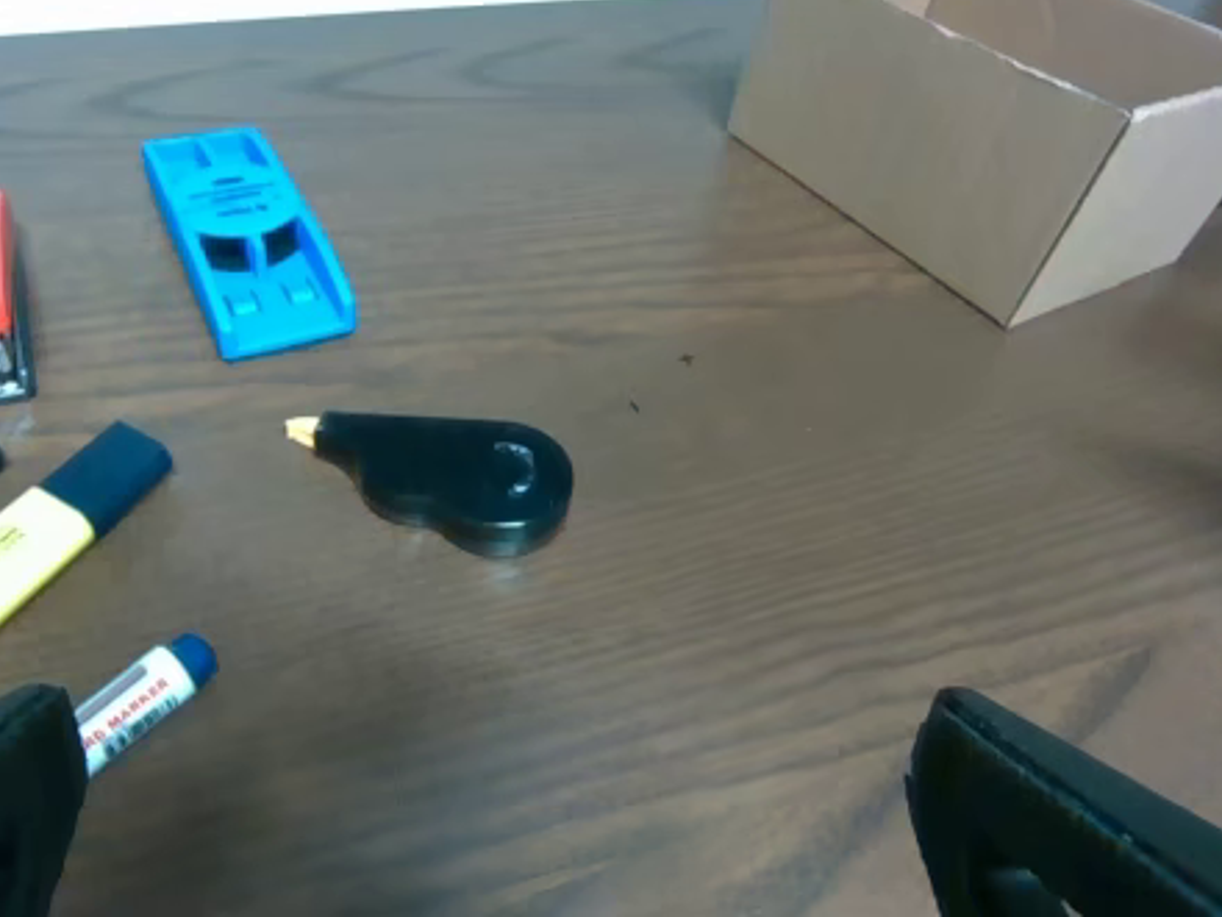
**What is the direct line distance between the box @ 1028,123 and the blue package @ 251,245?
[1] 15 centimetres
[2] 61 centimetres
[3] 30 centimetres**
3

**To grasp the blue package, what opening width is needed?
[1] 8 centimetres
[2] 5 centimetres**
2

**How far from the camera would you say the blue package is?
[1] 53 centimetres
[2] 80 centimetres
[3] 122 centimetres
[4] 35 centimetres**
4

